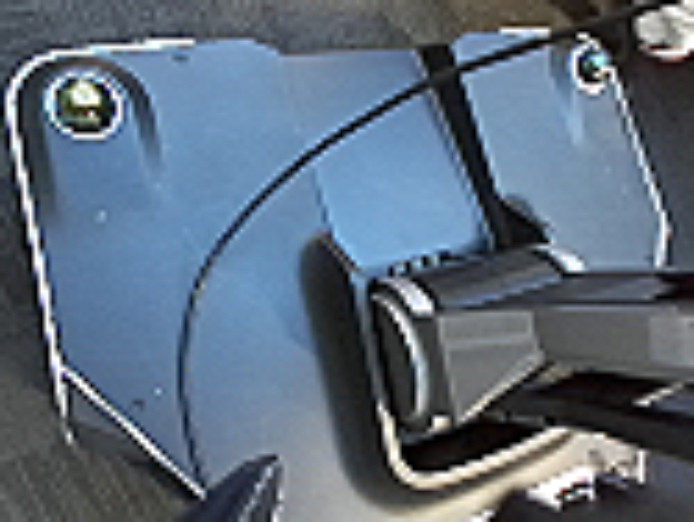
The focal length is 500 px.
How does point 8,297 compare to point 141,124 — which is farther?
point 8,297

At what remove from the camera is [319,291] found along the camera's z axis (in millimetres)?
434

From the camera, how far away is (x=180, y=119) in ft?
1.38

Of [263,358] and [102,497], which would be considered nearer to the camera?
[263,358]

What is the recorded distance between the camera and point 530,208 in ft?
1.73

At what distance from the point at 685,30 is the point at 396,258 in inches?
26.14

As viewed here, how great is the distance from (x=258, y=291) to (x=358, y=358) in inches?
4.09

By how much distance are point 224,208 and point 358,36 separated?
52.8cm

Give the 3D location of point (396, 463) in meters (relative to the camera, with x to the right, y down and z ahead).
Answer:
(0.042, 0.170, 0.411)

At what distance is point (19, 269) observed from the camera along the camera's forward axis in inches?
23.51

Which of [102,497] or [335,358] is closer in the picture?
[335,358]

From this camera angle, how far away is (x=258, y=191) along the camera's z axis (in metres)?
0.44

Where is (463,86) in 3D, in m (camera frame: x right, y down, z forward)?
(0.121, -0.182, 0.524)

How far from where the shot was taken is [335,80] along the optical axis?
0.49 m

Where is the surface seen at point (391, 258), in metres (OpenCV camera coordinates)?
(0.044, -0.003, 0.495)

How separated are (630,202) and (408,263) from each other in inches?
11.77

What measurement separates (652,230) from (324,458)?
0.48m

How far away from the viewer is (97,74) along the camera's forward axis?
400 millimetres

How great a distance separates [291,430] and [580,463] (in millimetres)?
308

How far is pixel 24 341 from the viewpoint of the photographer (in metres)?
0.59

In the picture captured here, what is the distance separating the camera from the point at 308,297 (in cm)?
43.1
